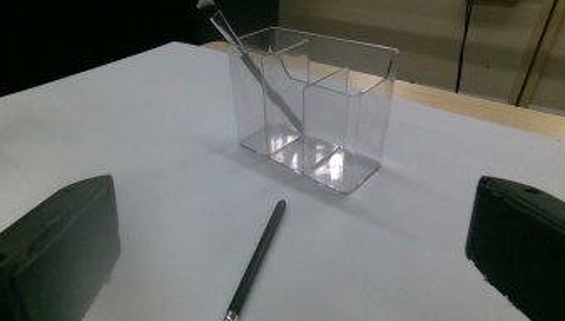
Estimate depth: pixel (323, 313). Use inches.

8.0 inches

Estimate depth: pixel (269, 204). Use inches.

11.1 inches

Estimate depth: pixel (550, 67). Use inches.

48.9 inches

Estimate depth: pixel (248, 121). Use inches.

12.9 inches

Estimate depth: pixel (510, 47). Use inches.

50.0 inches

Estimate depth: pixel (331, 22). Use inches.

62.9 inches

